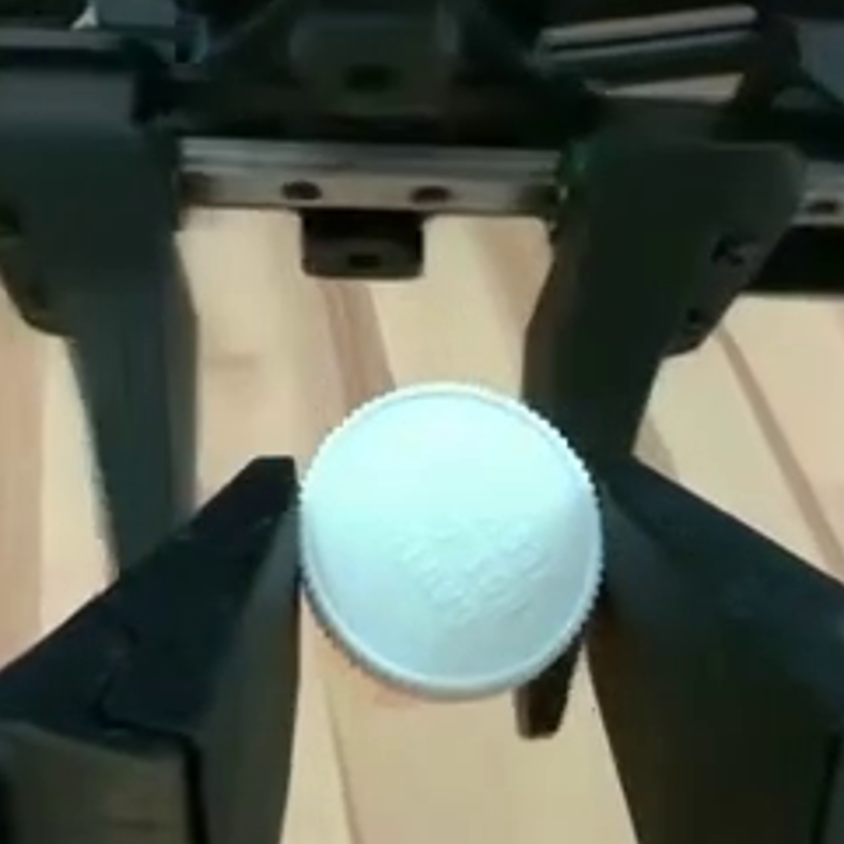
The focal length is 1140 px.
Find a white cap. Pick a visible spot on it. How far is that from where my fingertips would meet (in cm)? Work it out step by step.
Where the fingertips would meet: at (432, 510), depth ≈ 11.0 cm
White cap: at (450, 523), depth ≈ 9.6 cm
Ahead = object depth - fingertip depth = 9.6 - 11.0 = -1.4 cm
Right of the fingertips ≈ 0.0 cm
Down from the fingertips ≈ -0.1 cm
Distance = sqrt(ahead^2 + right^2 + down^2) = sqrt((-1.4)^2 + 0.0^2 + (-0.1)^2) = 1.4 cm
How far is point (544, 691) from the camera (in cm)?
13.9
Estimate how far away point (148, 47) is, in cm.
16.0
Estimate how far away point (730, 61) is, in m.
0.560
